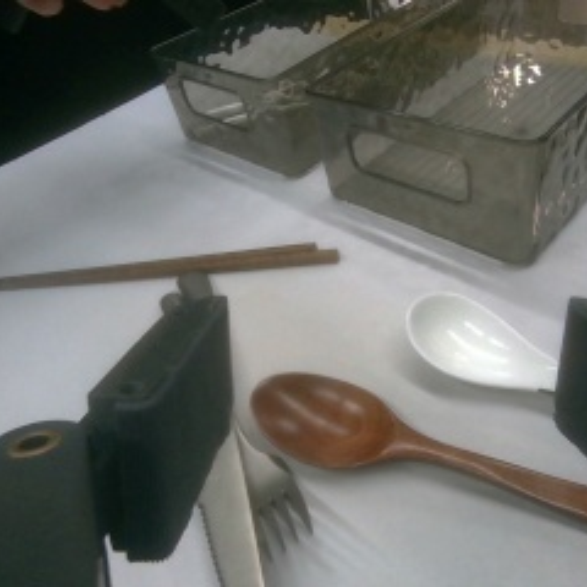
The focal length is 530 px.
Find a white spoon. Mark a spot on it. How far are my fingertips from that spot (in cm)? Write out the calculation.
Where the fingertips would meet: pixel (388, 324), depth: about 11.2 cm
White spoon: pixel (463, 338), depth: about 24.6 cm
Forward = object depth - fingertip depth = 24.6 - 11.2 = 13.4 cm
Right of the fingertips: about 4.5 cm
Down from the fingertips: about 1.4 cm
Total distance = sqrt(forward^2 + right^2 + down^2) = sqrt(13.4^2 + 4.5^2 + 1.4^2) = 14.2 cm
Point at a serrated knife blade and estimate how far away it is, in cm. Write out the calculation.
Pixel: (223, 497)
Edges: (204, 518), (250, 509)
Span in the image = sqrt((250 - 204)^2 + (518 - 509)^2) = 47 px
Actual span: about 1.7 cm
Depth = focal length * actual span / span in the image = 530 * 1.7 / 47 = 19.2 cm
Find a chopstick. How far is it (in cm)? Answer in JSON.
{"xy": [292, 255], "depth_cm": 32.7}
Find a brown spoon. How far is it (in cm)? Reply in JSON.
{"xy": [326, 421], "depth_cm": 21.9}
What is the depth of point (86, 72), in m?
0.705
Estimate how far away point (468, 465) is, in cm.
20.4
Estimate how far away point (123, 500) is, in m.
0.068
